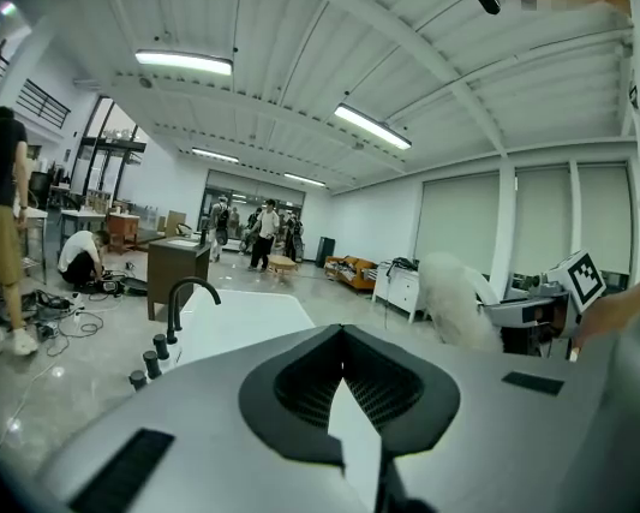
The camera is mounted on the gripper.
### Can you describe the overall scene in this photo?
This is a wide, fisheye view of a large white indoor workspace with a ribbed ceiling and a shiny floor. Several people are standing or crouching among desks and cables, and an orange sofa sits against the far wall. A grey gripper with dark jaws fills the foreground.

### Is the gap between the camera and the point at column 240, row 322 smaller than 0.4 m? True or false?
False

### 4 m: is the point at column 341, row 108 farther than that from the camera? True or false?
False

### What is the distance between the camera and the point at column 366, row 281 in m?
3.6

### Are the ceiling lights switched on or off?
The ceiling lights are switched on.

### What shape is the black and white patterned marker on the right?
Square

